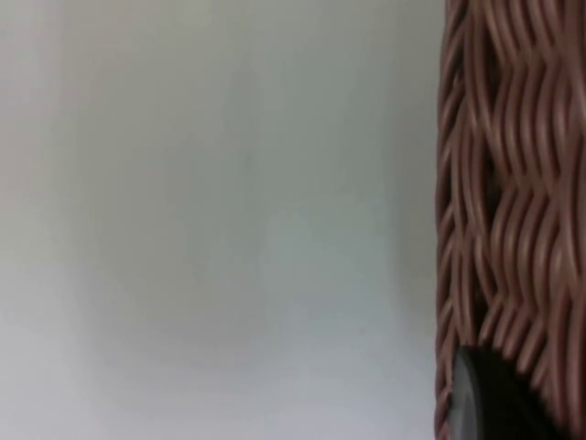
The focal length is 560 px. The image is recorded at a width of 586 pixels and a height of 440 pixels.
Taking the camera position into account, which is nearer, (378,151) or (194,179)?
(194,179)

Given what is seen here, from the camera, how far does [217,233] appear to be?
25.1 centimetres

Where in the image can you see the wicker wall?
(503,182)

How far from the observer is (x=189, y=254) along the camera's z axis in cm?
24.7

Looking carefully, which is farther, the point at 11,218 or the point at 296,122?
the point at 296,122

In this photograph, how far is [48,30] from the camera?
22.0 centimetres

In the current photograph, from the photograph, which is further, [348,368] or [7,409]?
[348,368]

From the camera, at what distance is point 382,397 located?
289 mm

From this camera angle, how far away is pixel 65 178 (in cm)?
22.7

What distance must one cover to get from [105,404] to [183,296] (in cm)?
5.5

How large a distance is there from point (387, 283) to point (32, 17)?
19.6 cm

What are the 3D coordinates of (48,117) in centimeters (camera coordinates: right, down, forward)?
(-9.8, -4.4, 22.3)

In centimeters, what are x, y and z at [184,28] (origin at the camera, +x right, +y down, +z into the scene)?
(-4.7, -8.5, 23.9)

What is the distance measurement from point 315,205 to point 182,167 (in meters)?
0.065

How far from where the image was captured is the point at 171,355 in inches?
9.74

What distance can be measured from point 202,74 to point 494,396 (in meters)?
0.181

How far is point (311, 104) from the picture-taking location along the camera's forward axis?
10.37 inches

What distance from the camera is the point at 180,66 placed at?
240 millimetres
